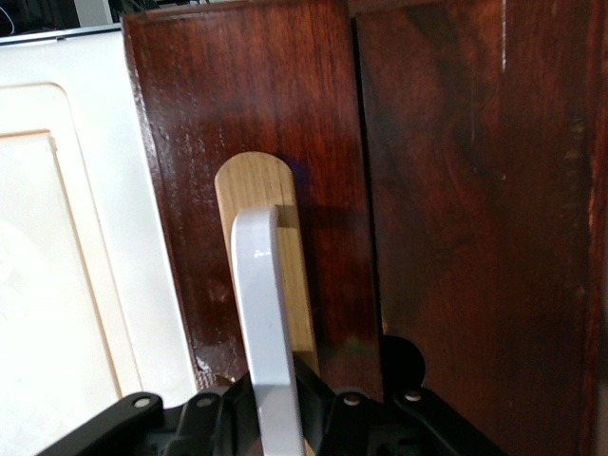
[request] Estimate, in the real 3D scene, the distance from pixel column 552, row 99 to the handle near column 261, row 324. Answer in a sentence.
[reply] It's about 147 mm.
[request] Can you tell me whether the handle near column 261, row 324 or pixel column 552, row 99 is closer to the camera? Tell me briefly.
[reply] Should be the handle near column 261, row 324.
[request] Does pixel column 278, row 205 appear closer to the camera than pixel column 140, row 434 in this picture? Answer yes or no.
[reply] No
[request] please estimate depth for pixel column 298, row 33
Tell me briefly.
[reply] Depth: 135 mm.
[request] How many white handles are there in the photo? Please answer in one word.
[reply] One
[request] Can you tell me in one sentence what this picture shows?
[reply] A black gripper is positioned around a white handle with a tan wood-look backing on a dark reddish-brown wooden surface, with a white panel off to the left.
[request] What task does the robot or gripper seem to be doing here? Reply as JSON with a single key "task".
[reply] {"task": "reaching for or grasping a handle on a dark wooden surface"}
